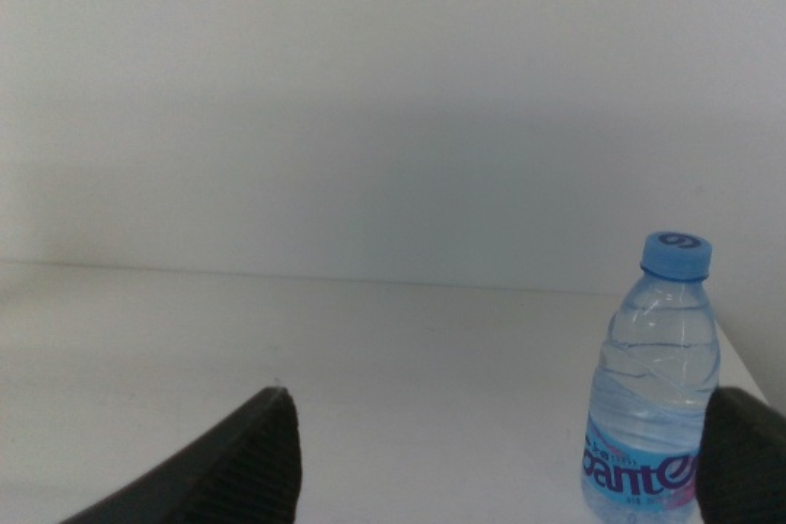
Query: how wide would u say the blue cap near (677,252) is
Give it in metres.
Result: 0.030 metres
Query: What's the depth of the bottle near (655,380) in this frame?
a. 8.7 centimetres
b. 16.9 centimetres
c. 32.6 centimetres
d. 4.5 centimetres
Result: c
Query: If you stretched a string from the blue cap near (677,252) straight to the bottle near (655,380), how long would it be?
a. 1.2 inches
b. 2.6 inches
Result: b
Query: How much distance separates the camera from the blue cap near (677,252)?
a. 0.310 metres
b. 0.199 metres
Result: a
